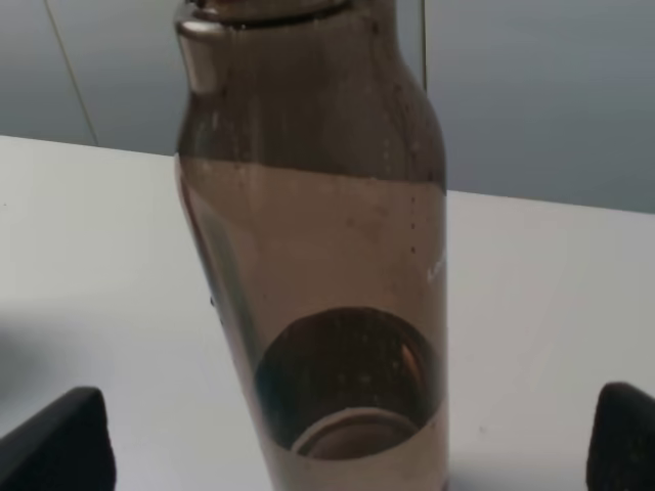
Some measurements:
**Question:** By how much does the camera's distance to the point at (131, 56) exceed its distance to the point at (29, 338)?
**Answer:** Roughly 0.275 m

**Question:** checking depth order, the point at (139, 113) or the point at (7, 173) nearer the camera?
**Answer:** The point at (7, 173)

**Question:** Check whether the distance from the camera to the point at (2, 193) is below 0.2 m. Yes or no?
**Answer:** No

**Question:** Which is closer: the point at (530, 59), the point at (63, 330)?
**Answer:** The point at (63, 330)

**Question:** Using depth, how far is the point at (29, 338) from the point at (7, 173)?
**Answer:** Roughly 0.206 m

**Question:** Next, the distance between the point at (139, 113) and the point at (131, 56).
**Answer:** Roughly 0.064 m

